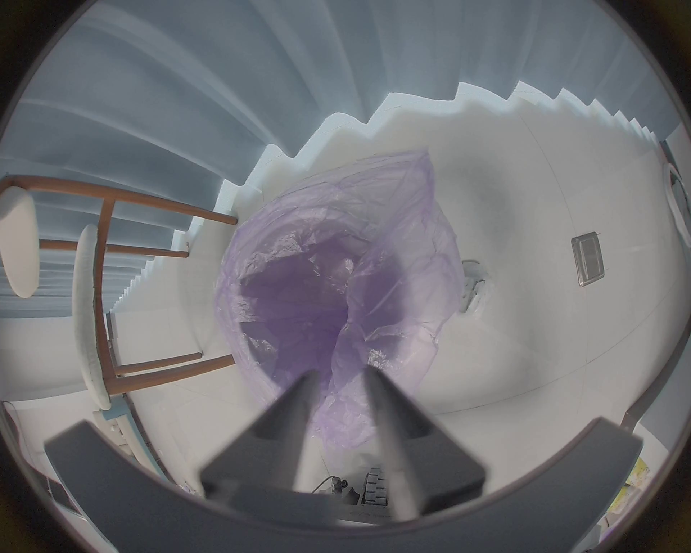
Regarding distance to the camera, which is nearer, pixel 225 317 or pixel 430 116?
pixel 225 317

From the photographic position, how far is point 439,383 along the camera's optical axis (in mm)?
364

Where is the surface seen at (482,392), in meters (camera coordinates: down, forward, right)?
(0.266, 0.328, 0.318)

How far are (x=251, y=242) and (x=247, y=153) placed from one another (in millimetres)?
424

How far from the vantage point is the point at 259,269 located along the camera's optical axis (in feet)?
0.731

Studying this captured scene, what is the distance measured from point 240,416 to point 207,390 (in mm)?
215

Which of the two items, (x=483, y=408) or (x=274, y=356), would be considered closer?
(x=274, y=356)

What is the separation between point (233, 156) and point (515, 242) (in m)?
0.732

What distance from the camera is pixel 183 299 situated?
671mm

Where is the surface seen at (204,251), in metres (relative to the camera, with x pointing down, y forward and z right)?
(-0.100, 0.616, -0.545)

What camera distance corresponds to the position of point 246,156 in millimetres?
443

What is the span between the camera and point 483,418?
12.58 inches

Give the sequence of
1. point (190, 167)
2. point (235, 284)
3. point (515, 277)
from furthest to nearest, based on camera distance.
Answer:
point (190, 167)
point (515, 277)
point (235, 284)

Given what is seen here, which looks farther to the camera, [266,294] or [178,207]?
[178,207]

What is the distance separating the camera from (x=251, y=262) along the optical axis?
0.214 metres

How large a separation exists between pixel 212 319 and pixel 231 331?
0.512 meters

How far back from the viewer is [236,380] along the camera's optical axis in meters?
0.569

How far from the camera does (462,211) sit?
0.359m

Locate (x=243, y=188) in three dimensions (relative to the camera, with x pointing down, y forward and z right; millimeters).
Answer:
(-296, 548, -342)

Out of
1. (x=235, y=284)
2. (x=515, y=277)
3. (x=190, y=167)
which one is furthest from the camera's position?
(x=190, y=167)

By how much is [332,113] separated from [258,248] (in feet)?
1.528

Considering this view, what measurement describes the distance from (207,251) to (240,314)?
1.840 ft

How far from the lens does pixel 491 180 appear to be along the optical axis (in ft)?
1.092
